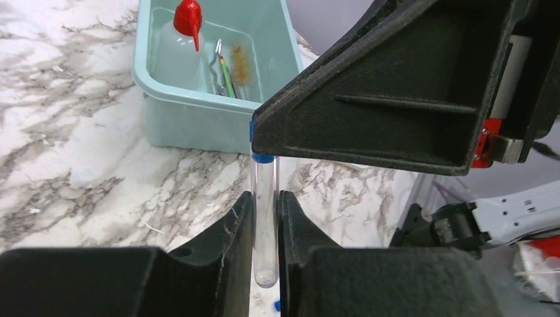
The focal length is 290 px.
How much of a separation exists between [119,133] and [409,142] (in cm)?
39.0

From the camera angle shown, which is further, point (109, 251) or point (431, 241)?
point (431, 241)

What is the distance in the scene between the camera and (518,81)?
0.333 ft

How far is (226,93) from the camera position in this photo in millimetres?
502

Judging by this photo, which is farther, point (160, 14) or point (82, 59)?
point (160, 14)

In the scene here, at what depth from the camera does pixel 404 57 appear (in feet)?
0.339

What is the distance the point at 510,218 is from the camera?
396mm

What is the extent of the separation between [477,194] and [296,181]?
54.9 centimetres

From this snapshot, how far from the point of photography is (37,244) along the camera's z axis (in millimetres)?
294

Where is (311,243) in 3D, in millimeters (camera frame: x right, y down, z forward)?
(8, 23, 81)

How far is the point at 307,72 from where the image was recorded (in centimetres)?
12.0

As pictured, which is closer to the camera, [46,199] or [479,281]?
[479,281]

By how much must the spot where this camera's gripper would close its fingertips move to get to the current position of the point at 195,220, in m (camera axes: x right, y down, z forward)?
(-0.109, 0.059, 0.233)

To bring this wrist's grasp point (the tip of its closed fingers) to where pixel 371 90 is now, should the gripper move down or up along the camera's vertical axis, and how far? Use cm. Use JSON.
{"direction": "up", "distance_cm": 4.6}

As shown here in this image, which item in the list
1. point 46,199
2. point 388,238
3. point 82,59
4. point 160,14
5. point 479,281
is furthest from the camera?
point 388,238

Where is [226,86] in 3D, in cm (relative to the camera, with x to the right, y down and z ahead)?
(-9.9, -13.5, 50.8)

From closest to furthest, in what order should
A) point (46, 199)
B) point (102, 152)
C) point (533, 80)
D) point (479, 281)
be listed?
point (479, 281), point (533, 80), point (46, 199), point (102, 152)

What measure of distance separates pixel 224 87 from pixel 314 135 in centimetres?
43.2

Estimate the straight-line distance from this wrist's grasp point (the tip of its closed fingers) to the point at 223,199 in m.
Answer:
0.279

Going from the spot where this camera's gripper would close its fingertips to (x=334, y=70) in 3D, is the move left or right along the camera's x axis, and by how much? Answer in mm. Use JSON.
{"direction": "right", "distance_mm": 26}

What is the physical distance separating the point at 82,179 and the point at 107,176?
0.086 ft

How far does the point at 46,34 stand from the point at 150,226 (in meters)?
0.321

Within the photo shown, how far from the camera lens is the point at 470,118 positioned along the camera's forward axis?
10.0 cm

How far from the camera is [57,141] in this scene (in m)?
0.348

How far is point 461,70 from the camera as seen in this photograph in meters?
0.103

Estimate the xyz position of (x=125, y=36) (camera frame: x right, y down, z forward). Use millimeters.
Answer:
(-260, -208, 470)

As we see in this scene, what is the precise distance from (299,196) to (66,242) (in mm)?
318
